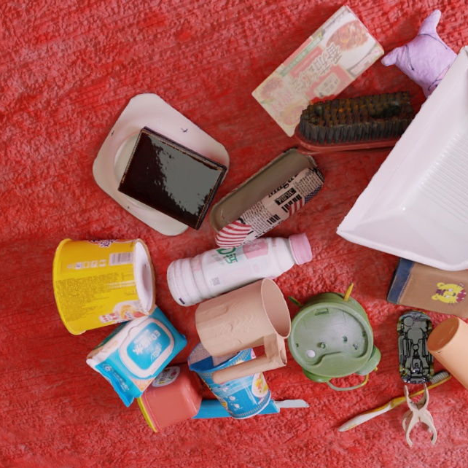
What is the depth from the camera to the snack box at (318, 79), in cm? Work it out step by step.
Edge pixels: (268, 114), (366, 27)
Real span across the view: about 15.9 cm
Span in pixels = sqrt((366 - 268)^2 + (114 - 27)^2) = 131 px
Focal length: about 670 px
Distance = focal length * real span / span in pixels = 670 * 15.9 / 131 = 81.3 cm
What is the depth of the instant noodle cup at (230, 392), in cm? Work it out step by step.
Edge pixels: (198, 343), (259, 413)
Real span across the view: about 13.5 cm
Span in pixels = sqrt((259 - 198)^2 + (413 - 343)^2) = 93 px
Distance = focal length * real span / span in pixels = 670 * 13.5 / 93 = 97.3 cm
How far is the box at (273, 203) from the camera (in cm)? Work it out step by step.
Edge pixels: (215, 241), (316, 164)
Real span across the view: about 16.3 cm
Span in pixels = sqrt((316 - 215)^2 + (241 - 164)^2) = 127 px
Distance = focal length * real span / span in pixels = 670 * 16.3 / 127 = 86.0 cm
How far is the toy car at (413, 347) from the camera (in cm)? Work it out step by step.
Edge pixels: (414, 310), (416, 384)
Real span across the view: about 10.2 cm
Span in pixels = sqrt((416 - 414)^2 + (384 - 310)^2) = 74 px
Distance = focal length * real span / span in pixels = 670 * 10.2 / 74 = 92.4 cm
